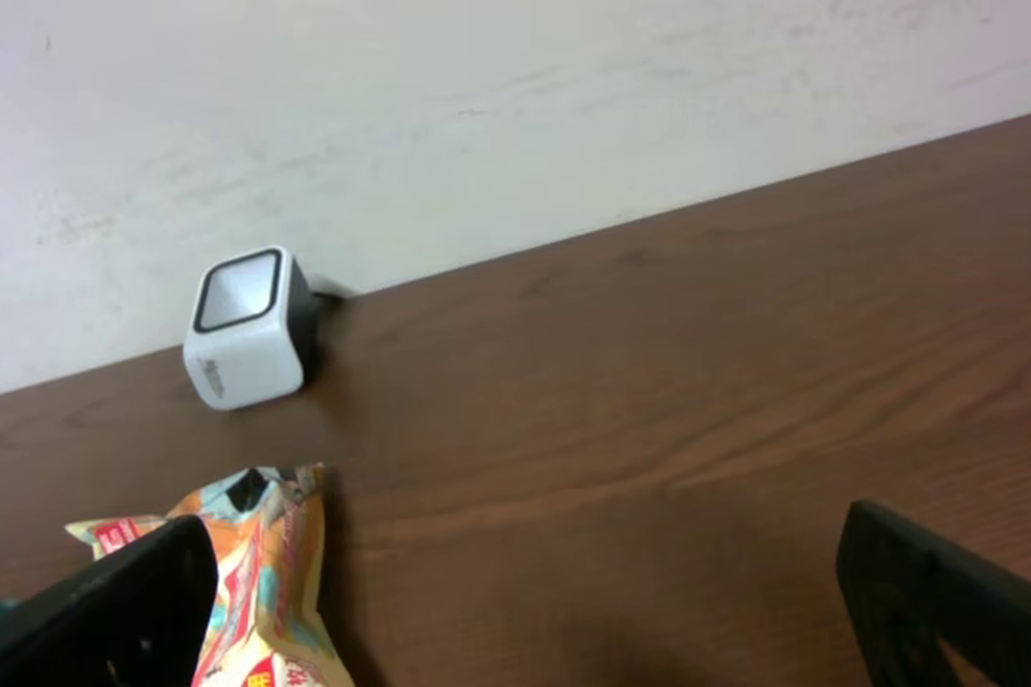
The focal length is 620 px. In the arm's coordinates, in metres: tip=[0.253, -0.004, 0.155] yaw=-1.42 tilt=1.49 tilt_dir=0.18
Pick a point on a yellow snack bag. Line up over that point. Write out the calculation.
Yellow snack bag: at (266, 649)
Spot straight below the gripper: below the picture
Offset right in the picture: about -0.120 m
Offset up in the picture: about 0.071 m
Picture right, in the arm's axes = (cos(yaw), sin(yaw)) = (cos(-1.42), sin(-1.42)) = (0.150, -0.989)
Picture up, in the arm's axes = (-sin(yaw), cos(yaw)) = (0.989, 0.150)
Move = offset right * picture right + offset up * picture up = -0.120 * (0.150, -0.989) + 0.071 * (0.989, 0.150) = (0.052, 0.129) m
Goal = tip + move = (0.253, -0.004) + (0.052, 0.129) = (0.305, 0.125) m
Distance to move = sqrt(0.052^2 + 0.129^2) = 0.139 m
Lined up already (within 0.02 m)? 0.139 >= 0.02, so no
